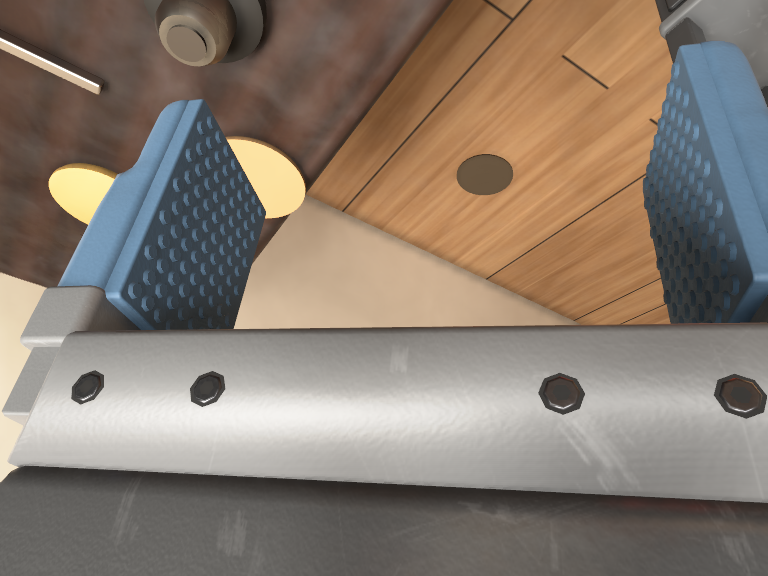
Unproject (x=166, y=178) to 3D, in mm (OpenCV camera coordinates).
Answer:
(-42, -21, 108)

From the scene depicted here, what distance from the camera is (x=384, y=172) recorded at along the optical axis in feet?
4.672

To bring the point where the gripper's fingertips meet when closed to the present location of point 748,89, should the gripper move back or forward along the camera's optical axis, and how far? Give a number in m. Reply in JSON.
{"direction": "back", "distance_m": 0.036}

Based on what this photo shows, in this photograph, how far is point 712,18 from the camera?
0.557 metres

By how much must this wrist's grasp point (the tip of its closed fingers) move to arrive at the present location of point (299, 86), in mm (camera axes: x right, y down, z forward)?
(-69, -107, 260)

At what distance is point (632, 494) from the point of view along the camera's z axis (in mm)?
55

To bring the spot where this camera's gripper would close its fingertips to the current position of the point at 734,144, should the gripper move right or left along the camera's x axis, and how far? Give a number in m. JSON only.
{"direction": "right", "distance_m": 0.043}

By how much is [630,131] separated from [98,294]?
1.338 meters

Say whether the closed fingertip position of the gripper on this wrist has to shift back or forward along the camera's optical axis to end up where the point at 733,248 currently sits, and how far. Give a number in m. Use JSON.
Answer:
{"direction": "back", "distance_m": 0.048}

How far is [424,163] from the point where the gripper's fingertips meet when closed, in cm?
129.0

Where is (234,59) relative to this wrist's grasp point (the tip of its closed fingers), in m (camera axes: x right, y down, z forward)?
(-0.108, -0.116, 0.235)

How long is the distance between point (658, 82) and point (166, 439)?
50.75 inches

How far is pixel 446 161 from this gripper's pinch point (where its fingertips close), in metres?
1.283

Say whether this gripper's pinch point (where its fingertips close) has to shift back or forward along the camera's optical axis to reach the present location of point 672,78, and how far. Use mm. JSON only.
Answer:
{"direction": "back", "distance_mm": 21}

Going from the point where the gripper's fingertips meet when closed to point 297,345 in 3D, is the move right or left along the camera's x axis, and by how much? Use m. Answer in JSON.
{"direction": "left", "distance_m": 0.022}

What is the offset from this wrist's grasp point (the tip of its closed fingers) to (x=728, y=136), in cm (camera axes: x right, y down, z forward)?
(4.3, 0.9, -4.0)

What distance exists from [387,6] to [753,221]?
0.999ft

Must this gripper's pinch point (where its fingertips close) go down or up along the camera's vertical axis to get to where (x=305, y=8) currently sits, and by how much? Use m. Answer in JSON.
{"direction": "up", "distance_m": 0.137}

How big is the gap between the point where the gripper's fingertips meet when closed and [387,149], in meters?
1.268

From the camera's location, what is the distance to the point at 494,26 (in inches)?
42.08
